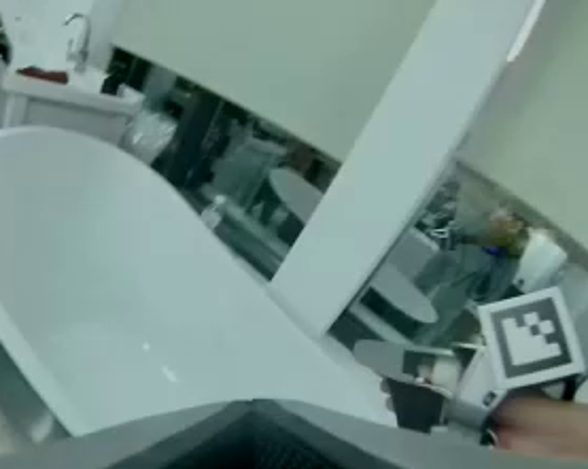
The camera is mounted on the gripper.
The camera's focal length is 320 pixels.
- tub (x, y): (105, 293)
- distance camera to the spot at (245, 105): 110.7 centimeters
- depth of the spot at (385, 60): 90.0 centimeters
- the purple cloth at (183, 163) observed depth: purple cloth not visible
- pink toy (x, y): no pink toy in view
